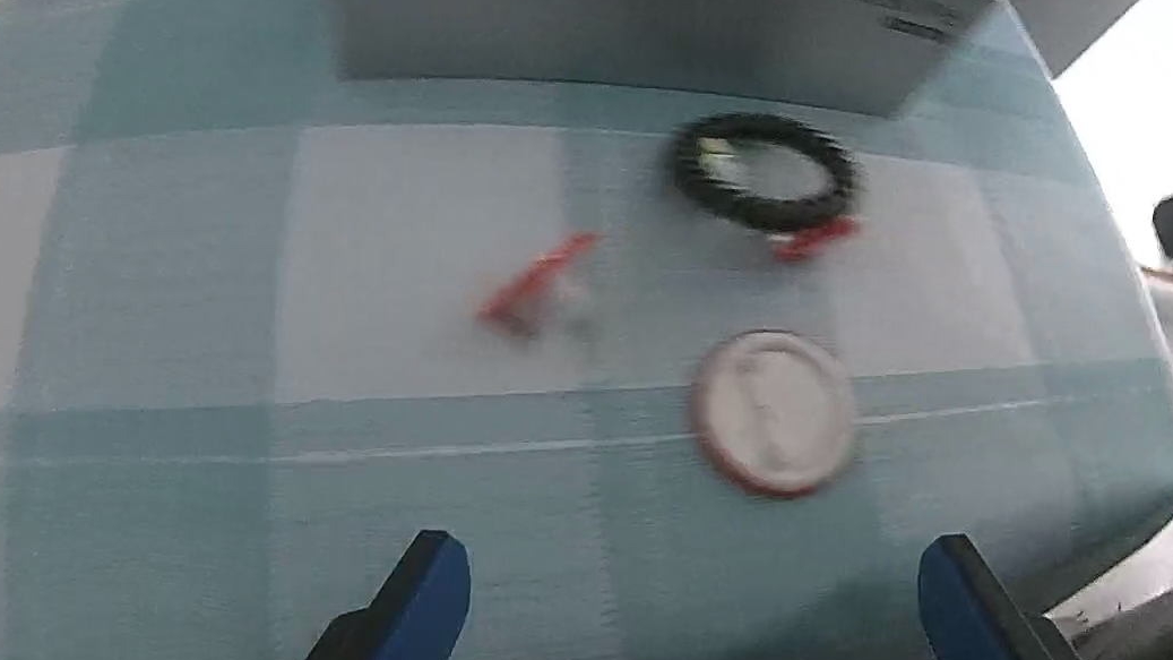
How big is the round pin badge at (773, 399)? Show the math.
Real size ≈ 4.2 cm
Endpoints: (773, 331), (773, 495)
Size in pixels = 495 − 331 = 164 px
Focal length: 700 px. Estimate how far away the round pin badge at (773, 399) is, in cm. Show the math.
Depth = focal length × real size ÷ size in pixels = 700 × 4.2 ÷ 164 = 17.9 cm
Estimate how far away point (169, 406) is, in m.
0.122
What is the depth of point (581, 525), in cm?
14.7
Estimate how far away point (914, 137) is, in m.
0.226
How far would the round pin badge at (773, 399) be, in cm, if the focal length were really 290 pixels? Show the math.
Depth = focal length × real size ÷ size in pixels = 290 × 4.2 ÷ 164 = 7.4 cm
